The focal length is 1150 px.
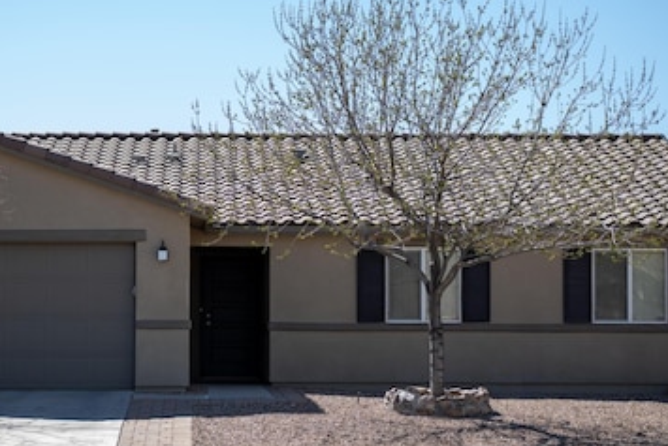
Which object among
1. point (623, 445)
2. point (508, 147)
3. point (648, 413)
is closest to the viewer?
point (623, 445)

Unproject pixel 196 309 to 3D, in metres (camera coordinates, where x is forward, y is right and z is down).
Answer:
(19.72, -2.37, 1.49)

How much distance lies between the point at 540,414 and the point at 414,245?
4052mm

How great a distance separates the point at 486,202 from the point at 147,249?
16.8ft

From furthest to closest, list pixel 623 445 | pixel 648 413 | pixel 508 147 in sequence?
pixel 508 147
pixel 648 413
pixel 623 445

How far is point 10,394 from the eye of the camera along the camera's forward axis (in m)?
16.9

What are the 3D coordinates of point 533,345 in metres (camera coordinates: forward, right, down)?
(19.50, 3.32, 2.04)

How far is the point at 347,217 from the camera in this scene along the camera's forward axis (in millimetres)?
18023

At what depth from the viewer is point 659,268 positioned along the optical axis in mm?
19993

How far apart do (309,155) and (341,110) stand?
7.55 feet

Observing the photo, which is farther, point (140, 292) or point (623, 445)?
point (140, 292)

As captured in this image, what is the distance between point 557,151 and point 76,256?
7465mm

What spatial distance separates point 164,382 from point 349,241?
376cm

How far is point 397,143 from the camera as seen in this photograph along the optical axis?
17438mm

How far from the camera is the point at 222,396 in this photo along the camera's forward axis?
17.4 m

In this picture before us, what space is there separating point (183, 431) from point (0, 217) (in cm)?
512

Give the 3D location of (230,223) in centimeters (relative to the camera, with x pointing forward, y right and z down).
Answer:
(1806, -163, 0)

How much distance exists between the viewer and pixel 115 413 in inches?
612

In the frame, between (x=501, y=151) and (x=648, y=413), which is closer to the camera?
(x=648, y=413)

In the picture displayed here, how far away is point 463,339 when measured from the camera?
19.3 metres

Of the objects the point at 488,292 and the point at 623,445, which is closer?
the point at 623,445

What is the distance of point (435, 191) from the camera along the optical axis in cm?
1525

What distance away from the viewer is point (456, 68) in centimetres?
1536
